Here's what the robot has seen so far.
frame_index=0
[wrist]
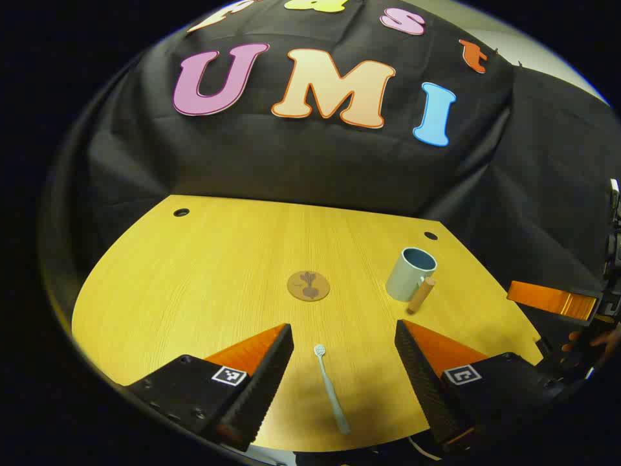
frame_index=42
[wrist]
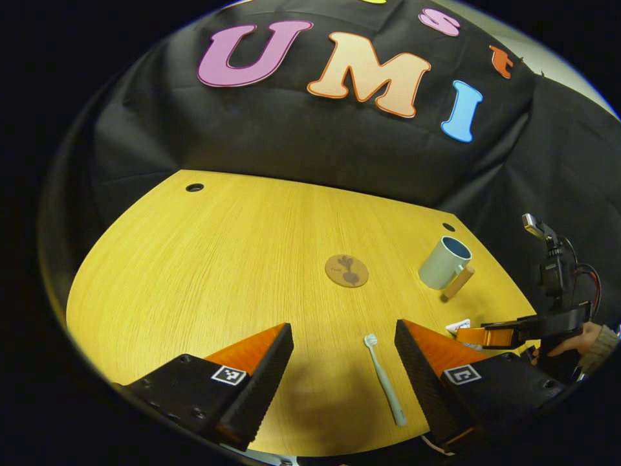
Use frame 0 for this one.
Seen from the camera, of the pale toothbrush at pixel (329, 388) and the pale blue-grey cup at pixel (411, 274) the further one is the pale blue-grey cup.
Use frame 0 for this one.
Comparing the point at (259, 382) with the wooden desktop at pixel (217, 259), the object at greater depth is the wooden desktop at pixel (217, 259).
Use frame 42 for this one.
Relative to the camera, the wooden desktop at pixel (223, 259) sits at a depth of thirty-four centimetres.
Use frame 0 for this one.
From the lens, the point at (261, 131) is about fifty-four centimetres away.
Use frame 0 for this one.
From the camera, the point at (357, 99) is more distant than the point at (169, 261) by twelve centimetres.
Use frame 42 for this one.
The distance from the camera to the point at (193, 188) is fifty-one centimetres.
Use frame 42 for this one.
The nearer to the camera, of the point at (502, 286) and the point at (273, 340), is the point at (273, 340).
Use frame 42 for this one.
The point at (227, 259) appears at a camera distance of thirty-four centimetres.
